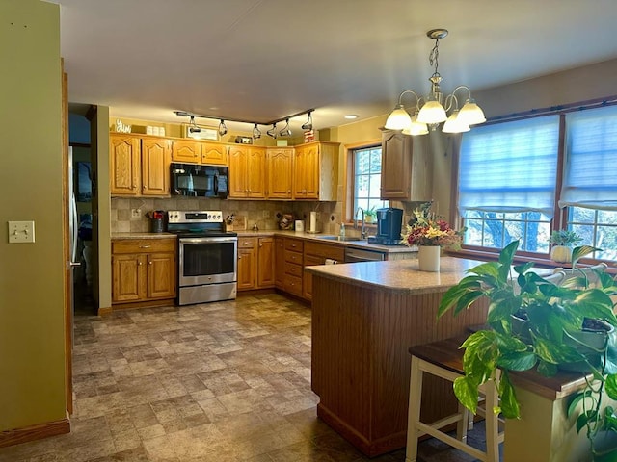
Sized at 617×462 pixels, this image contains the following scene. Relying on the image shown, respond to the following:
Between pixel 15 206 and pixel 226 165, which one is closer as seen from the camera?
pixel 15 206

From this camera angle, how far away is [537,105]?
11.6 ft

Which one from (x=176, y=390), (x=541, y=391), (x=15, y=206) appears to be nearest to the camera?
(x=541, y=391)

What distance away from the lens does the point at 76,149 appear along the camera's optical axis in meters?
7.58

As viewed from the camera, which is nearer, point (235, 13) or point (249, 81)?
point (235, 13)

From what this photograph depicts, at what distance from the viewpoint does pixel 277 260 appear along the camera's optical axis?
20.8ft

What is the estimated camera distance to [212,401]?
2.90 meters

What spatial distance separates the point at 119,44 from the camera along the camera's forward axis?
9.86ft

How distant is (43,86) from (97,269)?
3.20 m

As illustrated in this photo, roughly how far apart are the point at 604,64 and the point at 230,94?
3.21m

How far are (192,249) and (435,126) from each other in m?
3.73

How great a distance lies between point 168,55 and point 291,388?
266cm

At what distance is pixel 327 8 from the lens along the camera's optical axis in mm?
2359

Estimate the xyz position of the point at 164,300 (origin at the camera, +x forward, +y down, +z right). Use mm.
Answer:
(5566, 919, -1896)

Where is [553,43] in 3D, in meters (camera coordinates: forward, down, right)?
(2.82, -1.25, 1.63)

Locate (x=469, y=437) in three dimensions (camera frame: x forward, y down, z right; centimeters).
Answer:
(251, 123, 96)

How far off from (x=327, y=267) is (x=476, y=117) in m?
1.28

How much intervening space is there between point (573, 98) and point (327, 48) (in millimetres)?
1978

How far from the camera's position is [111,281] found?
16.8ft

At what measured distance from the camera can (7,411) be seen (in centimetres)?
236

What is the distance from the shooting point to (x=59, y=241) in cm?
243

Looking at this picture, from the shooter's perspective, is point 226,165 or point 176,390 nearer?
point 176,390

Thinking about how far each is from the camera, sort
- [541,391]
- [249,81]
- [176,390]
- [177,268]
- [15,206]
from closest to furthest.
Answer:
[541,391], [15,206], [176,390], [249,81], [177,268]
